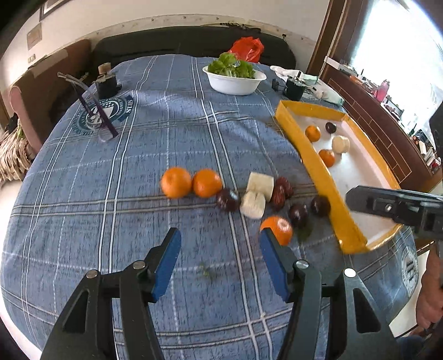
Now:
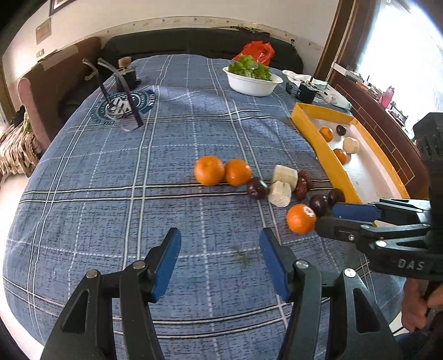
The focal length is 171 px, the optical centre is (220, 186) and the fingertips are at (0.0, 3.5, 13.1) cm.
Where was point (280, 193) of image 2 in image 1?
[251, 205]
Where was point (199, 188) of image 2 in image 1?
[167, 200]
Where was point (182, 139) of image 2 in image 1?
[154, 148]
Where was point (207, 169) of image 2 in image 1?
[172, 182]
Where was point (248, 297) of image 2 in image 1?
[215, 313]
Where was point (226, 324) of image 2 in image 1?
[192, 338]
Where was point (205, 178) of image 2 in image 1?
[170, 191]
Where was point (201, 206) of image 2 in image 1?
[169, 220]
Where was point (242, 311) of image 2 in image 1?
[208, 327]
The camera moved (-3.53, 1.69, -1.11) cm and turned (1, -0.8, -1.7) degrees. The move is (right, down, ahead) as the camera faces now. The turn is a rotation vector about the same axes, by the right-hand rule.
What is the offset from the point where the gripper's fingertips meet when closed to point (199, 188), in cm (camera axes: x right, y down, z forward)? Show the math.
Same point in image 1: (167, 200)
Lens distortion: small
Without the rotation = (167, 200) rotated by (-1, 0.8, 1.7) degrees = (169, 201)
Disparity in x = 169 - 199 = -30 px
Pixels from centre = 169 - 220 = -51 px
Depth = (focal length * move right - pixels from centre * move ahead) / disparity = (171 * (-3.53) - (-51) * (-1.11)) / (-30) = (-603.63 - 56.61) / (-30) = -660.24 / (-30) = 22.0 cm
Right of the camera = (x - centre x) * depth / focal length = (199 - 220) * 22.0 / 171 = -2.7 cm
Down from the camera = (y - centre y) * depth / focal length = (188 - 186) * 22.0 / 171 = 0.3 cm
From the fingertips = (right, down, depth) - fingertips = (-2.7, 0.3, 22.0) - (0.0, 3.5, 13.1) = (-2.7, -3.2, 8.9) cm
If I closed now, would that point be between the fingertips? no
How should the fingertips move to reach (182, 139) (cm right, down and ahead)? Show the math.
Same point in image 1: (154, 148)
Lens distortion: too large to triangulate
Estimated depth ≈ 25.7 cm
Right of the camera ≈ -6.1 cm
Down from the camera ≈ -7.4 cm
From the fingertips = (right, down, depth) - fingertips = (-6.1, -7.4, 25.7) - (0.0, 3.5, 13.1) = (-6.1, -10.9, 12.6) cm
If I closed now, would that point be between the fingertips? no
